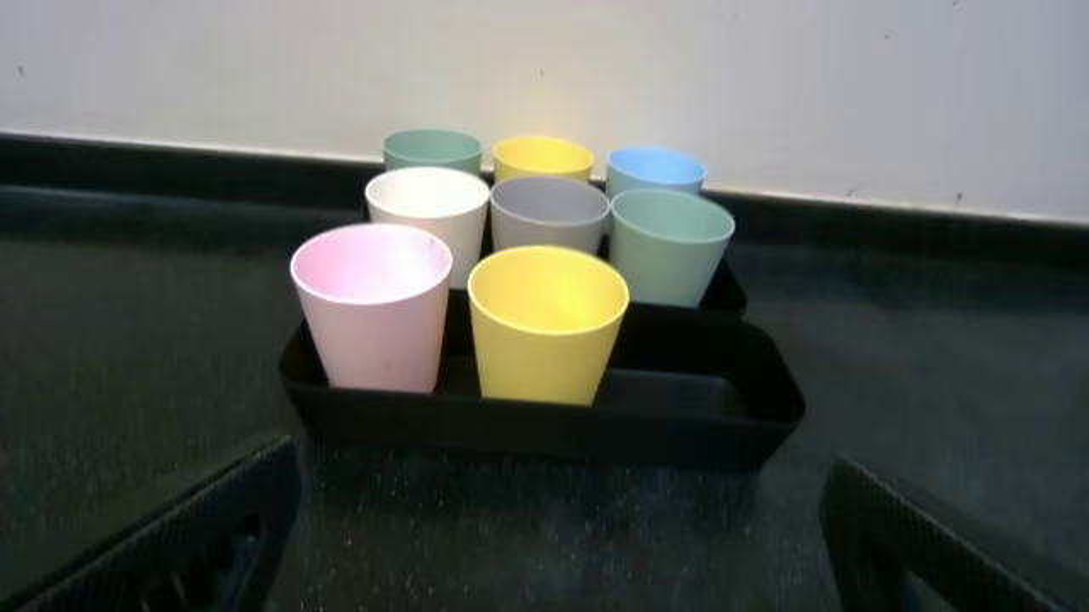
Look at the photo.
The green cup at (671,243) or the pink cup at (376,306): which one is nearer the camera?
Closer: the pink cup

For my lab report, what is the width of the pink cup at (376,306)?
Approximately 0.07 m.

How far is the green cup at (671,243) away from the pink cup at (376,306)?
Around 0.16 m.

